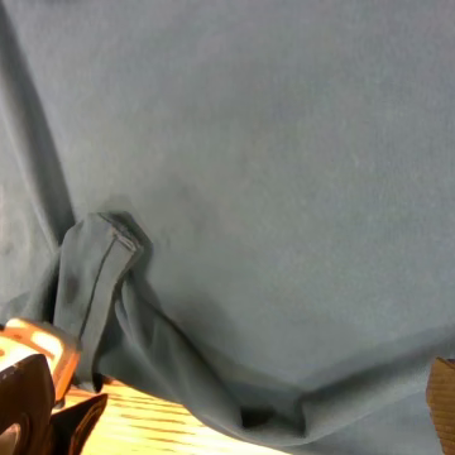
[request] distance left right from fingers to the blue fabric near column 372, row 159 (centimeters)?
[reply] 7.5 cm to the right
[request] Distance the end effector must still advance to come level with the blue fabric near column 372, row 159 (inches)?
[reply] 6.9 in
